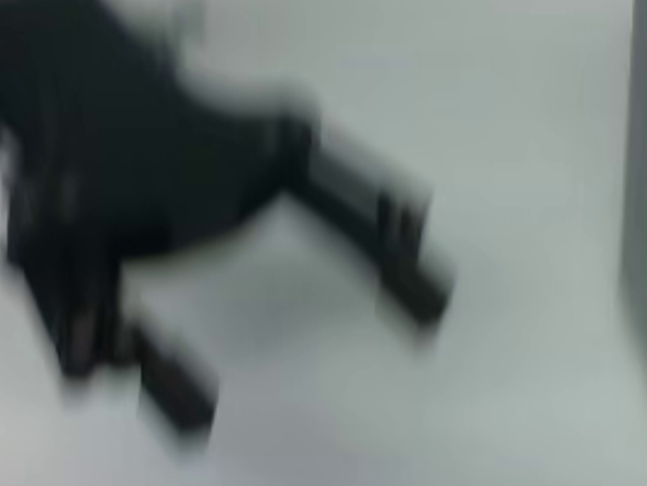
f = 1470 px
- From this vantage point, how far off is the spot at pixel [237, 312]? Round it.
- 51 cm
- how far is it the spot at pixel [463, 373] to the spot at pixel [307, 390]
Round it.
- 5 cm
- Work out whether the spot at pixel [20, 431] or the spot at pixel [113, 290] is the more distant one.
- the spot at pixel [20, 431]
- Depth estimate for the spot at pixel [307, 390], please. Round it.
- 48 cm
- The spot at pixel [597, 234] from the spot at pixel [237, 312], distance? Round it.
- 13 cm
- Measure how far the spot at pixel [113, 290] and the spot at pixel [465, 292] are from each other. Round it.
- 18 cm
